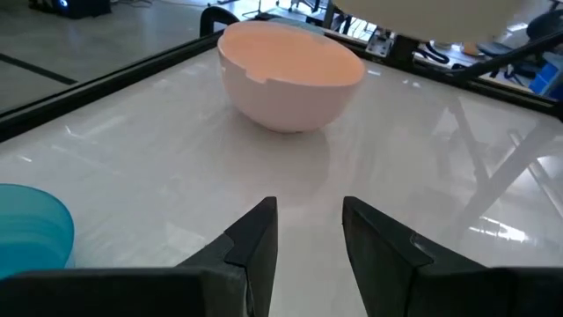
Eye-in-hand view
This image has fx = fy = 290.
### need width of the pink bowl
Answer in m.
0.148 m, roughly.

